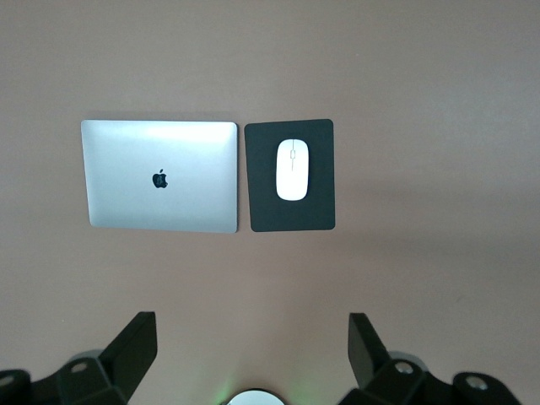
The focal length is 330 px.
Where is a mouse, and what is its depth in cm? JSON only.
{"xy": [293, 152], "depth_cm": 59.2}
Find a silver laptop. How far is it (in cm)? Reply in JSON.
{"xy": [160, 175], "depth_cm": 63.0}
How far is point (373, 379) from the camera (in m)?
0.11
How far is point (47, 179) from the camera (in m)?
0.65
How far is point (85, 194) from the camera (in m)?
0.66
